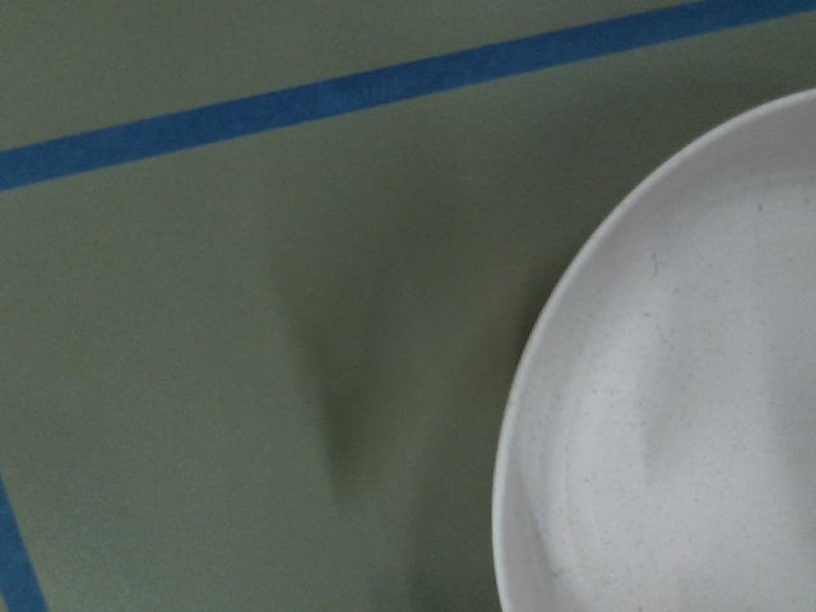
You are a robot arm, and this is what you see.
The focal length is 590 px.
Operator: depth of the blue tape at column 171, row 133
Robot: 16.1 centimeters.
